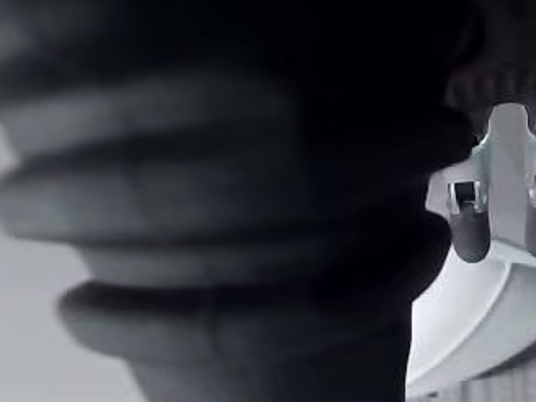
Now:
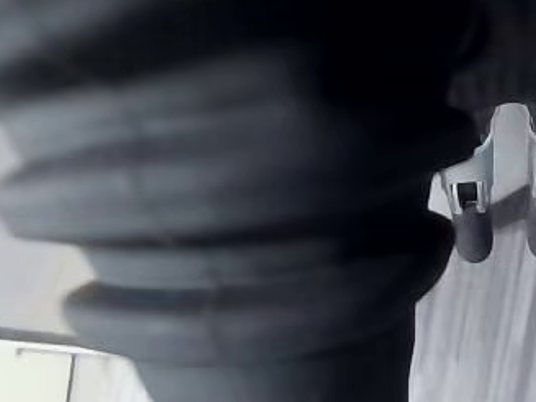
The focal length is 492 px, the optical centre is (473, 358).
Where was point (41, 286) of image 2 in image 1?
out of view
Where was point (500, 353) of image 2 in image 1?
out of view
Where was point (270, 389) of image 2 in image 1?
on the gripper
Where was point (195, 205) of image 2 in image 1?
on the gripper
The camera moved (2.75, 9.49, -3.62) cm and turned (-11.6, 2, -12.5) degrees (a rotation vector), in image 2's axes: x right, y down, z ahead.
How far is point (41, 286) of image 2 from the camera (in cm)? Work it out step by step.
Match in image 1: out of view, so can't triangulate
Depth ≈ 129.4 cm
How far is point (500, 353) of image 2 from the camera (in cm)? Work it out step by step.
Match in image 1: out of view, so can't triangulate
Depth ≈ 95.1 cm
